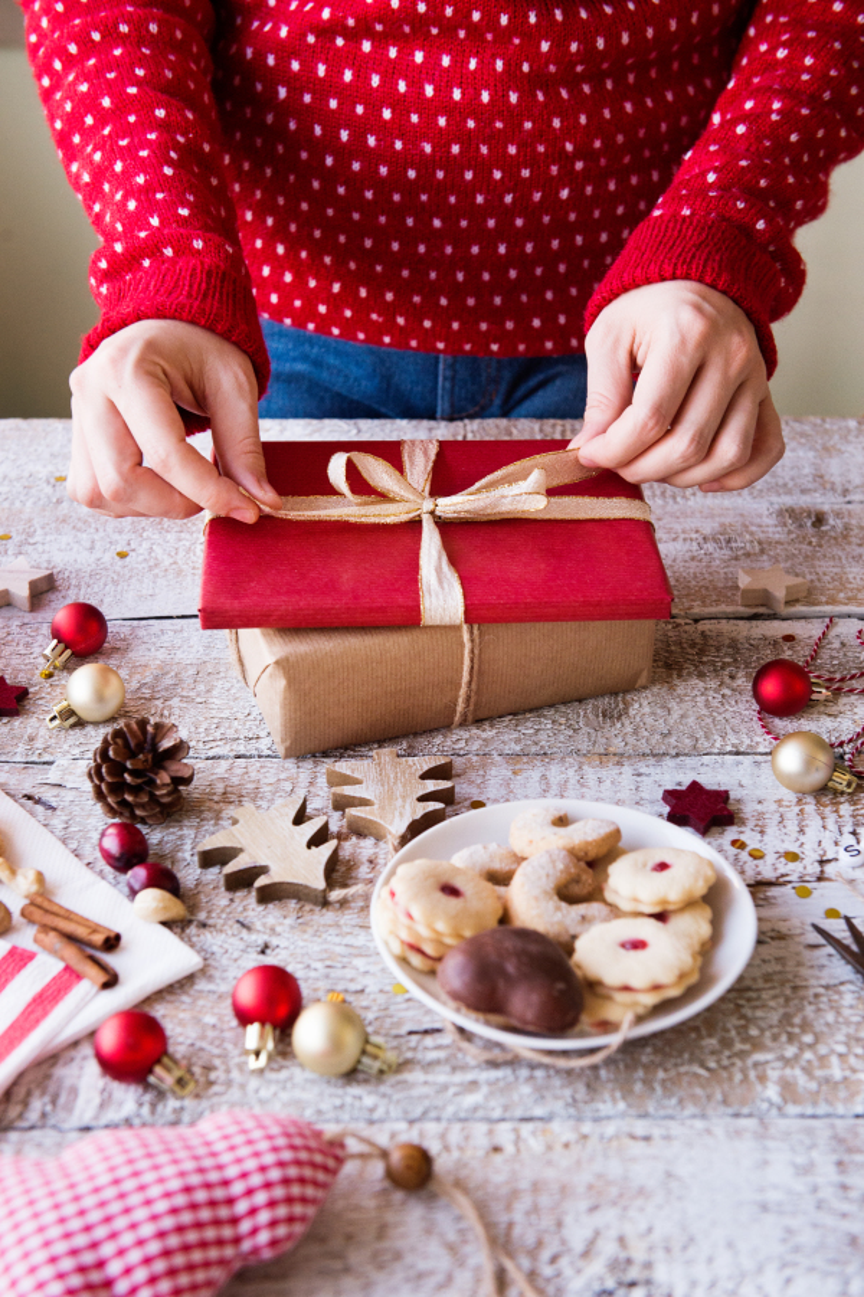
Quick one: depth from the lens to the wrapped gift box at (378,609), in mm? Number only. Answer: 793
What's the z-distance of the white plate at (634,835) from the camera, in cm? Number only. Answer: 73.5
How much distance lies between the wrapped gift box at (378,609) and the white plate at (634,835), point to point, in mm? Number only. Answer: 182
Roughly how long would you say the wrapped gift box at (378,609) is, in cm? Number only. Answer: 25.8
